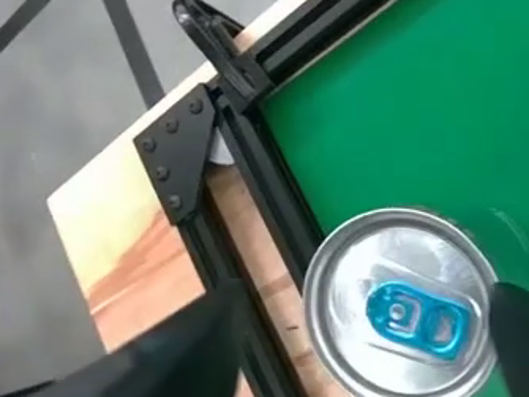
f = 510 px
Query: How far do you have to raise or lower the gripper, in its own frame, to point straight at the black frame rail @ column 255, row 98?
Result: Up: 2.0 centimeters
Query: How far should the end effector advance along its axis to be level with the black frame rail @ column 255, row 98?
Result: 18.0 centimeters
Query: how far to strafe and how far to raise or lower to aim at the slim silver-and-blue can @ column 401, row 312
Result: Right: 0.9 centimeters / down: 1.0 centimeters
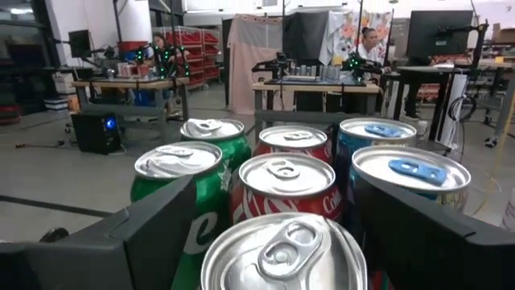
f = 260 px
Query: How far should the end effector advance along its axis to be level with the Coca-Cola can?
Result: 2.7 centimeters
